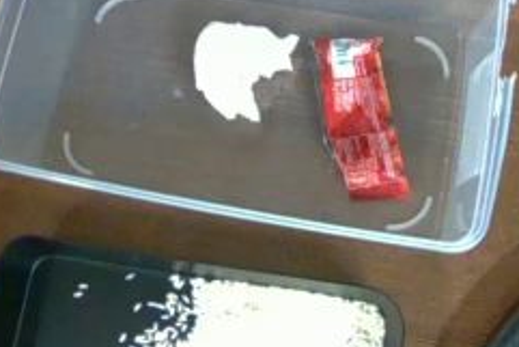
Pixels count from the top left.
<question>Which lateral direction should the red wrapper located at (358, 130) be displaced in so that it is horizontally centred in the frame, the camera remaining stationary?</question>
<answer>Left.</answer>
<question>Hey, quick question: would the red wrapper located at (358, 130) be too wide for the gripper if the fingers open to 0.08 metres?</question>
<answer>No.</answer>
